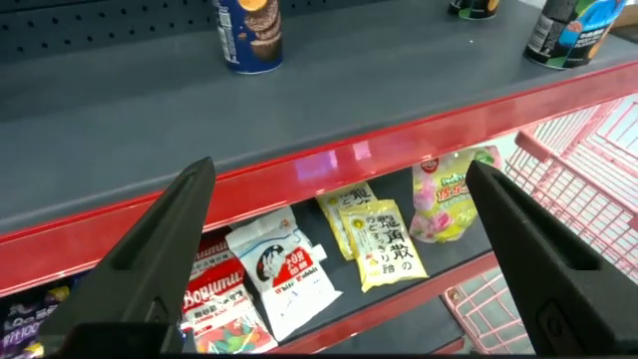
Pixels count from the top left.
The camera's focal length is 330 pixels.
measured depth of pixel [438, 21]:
0.465 meters
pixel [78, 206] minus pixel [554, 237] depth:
0.135 meters
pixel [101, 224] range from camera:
0.227 meters
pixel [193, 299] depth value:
0.568 meters
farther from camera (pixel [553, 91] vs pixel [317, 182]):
pixel [553, 91]
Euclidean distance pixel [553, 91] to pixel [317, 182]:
0.270 meters
